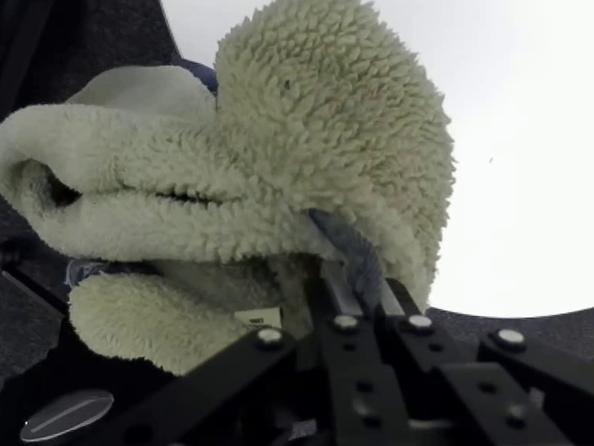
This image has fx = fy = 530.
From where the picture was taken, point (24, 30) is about 1081 millimetres away.
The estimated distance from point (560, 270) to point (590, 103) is 246 millimetres.
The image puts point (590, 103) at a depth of 759 millimetres.
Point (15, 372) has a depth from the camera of 1345 millimetres.
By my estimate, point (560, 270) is 843 millimetres from the camera.
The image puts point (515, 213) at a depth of 789 millimetres.
